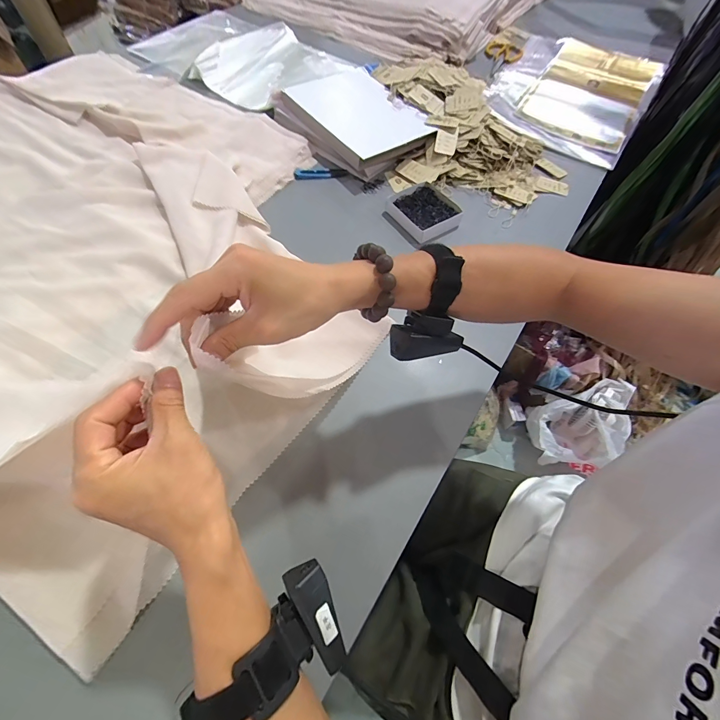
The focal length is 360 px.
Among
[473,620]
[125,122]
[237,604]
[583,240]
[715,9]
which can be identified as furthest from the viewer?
[583,240]

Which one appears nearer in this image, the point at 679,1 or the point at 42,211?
the point at 42,211

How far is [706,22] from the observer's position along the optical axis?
0.748 m

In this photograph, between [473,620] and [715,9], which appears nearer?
[473,620]

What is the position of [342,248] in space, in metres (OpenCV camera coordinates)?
(-0.035, -0.218, 0.692)

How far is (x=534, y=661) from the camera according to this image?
338 mm

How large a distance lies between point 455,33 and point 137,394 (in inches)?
45.00

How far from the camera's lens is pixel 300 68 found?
3.096ft

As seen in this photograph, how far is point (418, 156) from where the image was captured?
2.353 feet

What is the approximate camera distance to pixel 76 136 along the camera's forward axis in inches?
26.94

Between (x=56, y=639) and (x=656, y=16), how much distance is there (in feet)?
6.701

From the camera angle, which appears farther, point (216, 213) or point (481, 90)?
point (481, 90)

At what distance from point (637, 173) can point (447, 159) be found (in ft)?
2.042

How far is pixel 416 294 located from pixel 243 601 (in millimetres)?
260

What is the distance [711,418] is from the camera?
0.787 ft

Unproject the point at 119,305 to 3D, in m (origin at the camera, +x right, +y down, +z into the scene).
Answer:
(-0.347, -0.078, 0.512)

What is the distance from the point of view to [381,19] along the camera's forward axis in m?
0.952

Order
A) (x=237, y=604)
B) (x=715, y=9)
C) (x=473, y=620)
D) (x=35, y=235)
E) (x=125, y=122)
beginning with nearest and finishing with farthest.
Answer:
(x=237, y=604)
(x=473, y=620)
(x=35, y=235)
(x=125, y=122)
(x=715, y=9)

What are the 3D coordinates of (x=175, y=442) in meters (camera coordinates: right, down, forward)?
(-0.127, 0.057, 0.243)

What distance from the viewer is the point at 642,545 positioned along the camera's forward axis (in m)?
0.285

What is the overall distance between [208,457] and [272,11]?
4.377ft

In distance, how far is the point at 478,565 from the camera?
0.438m

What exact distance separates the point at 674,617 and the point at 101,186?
34.83 inches
